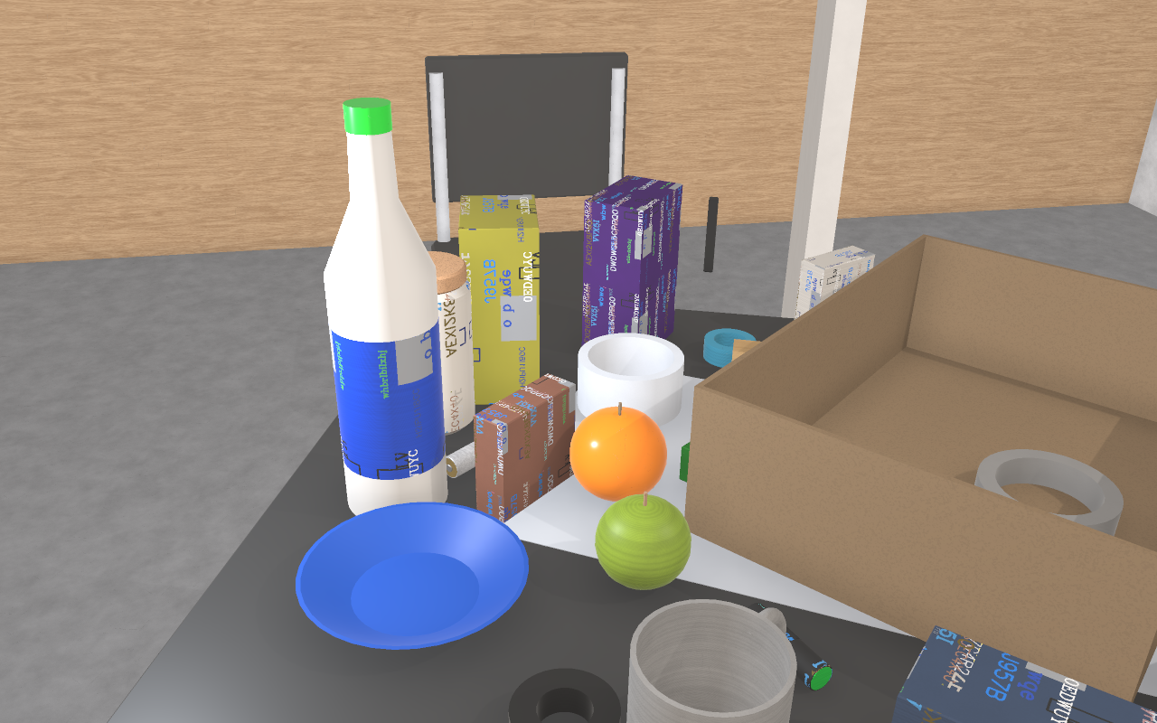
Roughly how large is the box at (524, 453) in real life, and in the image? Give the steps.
True size ≈ 9.2 cm
Endpoints: (524, 387), (524, 508)
Size in the image = 508 - 387 = 121 px
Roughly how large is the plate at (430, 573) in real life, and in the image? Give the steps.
True size ≈ 15.0 cm
Endpoints: (296, 582), (528, 568)
Size in the image = √((528 - 296)² + (582 - 568)²) = 232 px
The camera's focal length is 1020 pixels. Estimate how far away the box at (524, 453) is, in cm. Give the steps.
Distance from the camera = focal length × true size / size in the image = 1020 × 9.2 / 121 = 77.6 cm
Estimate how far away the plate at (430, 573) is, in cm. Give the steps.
Distance from the camera = focal length × true size / size in the image = 1020 × 15.0 / 232 = 65.9 cm
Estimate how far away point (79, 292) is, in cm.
308.8
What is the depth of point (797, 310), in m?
1.026
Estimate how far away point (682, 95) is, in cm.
346.8
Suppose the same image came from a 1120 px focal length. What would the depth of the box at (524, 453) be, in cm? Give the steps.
Distance from the camera = focal length × true size / size in the image = 1120 × 9.2 / 121 = 85.2 cm
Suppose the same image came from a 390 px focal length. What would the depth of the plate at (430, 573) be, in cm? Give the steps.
Distance from the camera = focal length × true size / size in the image = 390 × 15.0 / 232 = 25.2 cm
